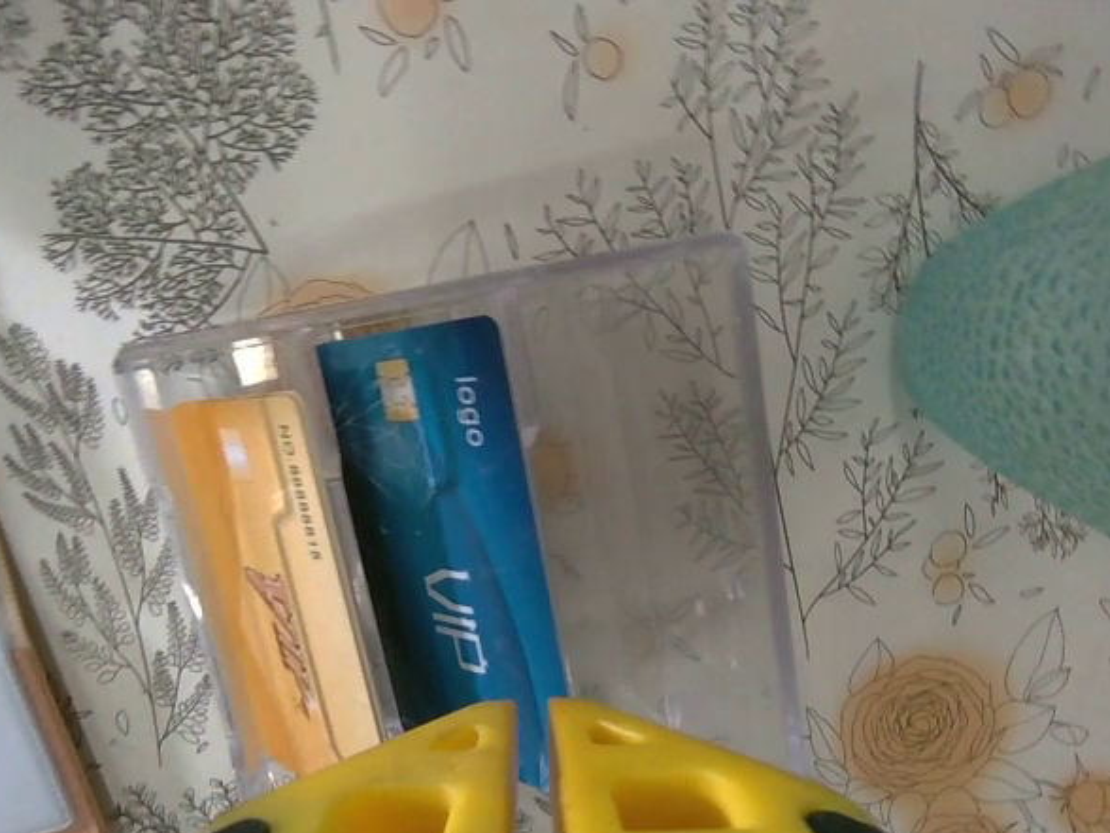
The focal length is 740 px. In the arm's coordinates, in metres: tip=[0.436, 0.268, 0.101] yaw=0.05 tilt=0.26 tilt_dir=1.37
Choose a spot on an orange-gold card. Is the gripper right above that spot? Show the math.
Orange-gold card: pixel (244, 482)
Going straight down, the gripper lands at: (518, 630)
Error right in the image ≈ -0.051 m
Error up in the image ≈ 0.021 m
Image right, in the arm's axes = (cos(yaw), sin(yaw)) = (cos(0.05), sin(0.05)) = (0.999, 0.050)
Image up, in the arm's axes = (-sin(yaw), cos(yaw)) = (-0.050, 0.999)
Move = error right × image right + error up × image up = -0.051 × (0.999, 0.050) + 0.021 × (-0.050, 0.999) = (-0.052, 0.018) m
New position = tip + move = (0.436, 0.268) + (-0.052, 0.018) = (0.384, 0.286) m
Length of the move = √((-0.052)² + 0.018²) = 0.055 m
Lined up (within 0.02 m)? 0.055 ≥ 0.02, so no
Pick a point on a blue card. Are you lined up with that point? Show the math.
Blue card: pixel (420, 395)
Going straight down, the gripper lands at: (518, 630)
Error right in the image ≈ -0.015 m
Error up in the image ≈ 0.039 m
Image right, in the arm's axes = (cos(yaw), sin(yaw)) = (cos(0.05), sin(0.05)) = (0.999, 0.050)
Image up, in the arm's axes = (-sin(yaw), cos(yaw)) = (-0.050, 0.999)
Move = error right × image right + error up × image up = -0.015 × (0.999, 0.050) + 0.039 × (-0.050, 0.999) = (-0.017, 0.038) m
New position = tip + move = (0.436, 0.268) + (-0.017, 0.038) = (0.419, 0.306) m
Length of the move = √((-0.017)² + 0.038²) = 0.042 m
Lined up (within 0.02 m)? 0.042 ≥ 0.02, so no
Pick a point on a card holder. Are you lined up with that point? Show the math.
Card holder: pixel (4, 803)
Going straight down, the gripper lands at: (518, 630)
Error right in the image ≈ -0.121 m
Error up in the image ≈ -0.061 m
Image right, in the arm's axes = (cos(yaw), sin(yaw)) = (cos(0.05), sin(0.05)) = (0.999, 0.050)
Image up, in the arm's axes = (-sin(yaw), cos(yaw)) = (-0.050, 0.999)
Move = error right × image right + error up × image up = -0.121 × (0.999, 0.050) + (-0.061) × (-0.050, 0.999) = (-0.118, -0.067) m
New position = tip + move = (0.436, 0.268) + (-0.118, -0.067) = (0.318, 0.201) m
Length of the move = √((-0.118)² + (-0.067)²) = 0.136 m
Lined up (within 0.02 m)? 0.136 ≥ 0.02, so no
